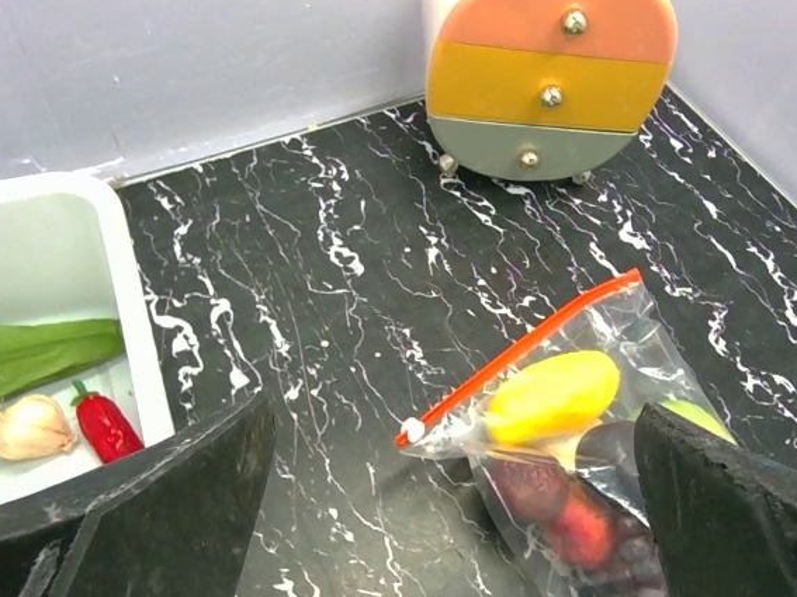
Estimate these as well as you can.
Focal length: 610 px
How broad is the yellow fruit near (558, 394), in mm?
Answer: The yellow fruit near (558, 394): about 60 mm.
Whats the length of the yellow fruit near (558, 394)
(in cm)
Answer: I make the yellow fruit near (558, 394) about 11.1 cm.
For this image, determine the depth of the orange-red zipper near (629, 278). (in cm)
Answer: Somewhere near 53.3 cm.
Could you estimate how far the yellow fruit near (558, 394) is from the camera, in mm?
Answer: That's 473 mm.
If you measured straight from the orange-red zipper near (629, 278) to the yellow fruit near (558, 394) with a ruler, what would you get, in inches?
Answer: Just about 5.2 in.
